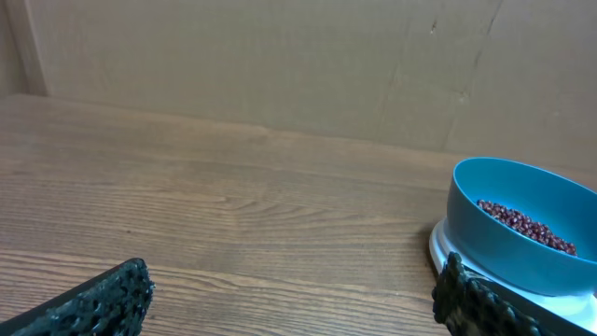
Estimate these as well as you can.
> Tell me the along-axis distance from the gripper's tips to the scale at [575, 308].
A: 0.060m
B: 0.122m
B
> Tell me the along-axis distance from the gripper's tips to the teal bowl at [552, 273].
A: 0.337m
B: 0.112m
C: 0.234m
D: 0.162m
B
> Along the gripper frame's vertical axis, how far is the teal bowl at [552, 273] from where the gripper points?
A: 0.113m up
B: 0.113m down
B
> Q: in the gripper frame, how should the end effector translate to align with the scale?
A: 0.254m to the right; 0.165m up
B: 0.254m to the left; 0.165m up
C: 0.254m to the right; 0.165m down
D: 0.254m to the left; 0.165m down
C
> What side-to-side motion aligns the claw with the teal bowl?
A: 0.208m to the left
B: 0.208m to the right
B
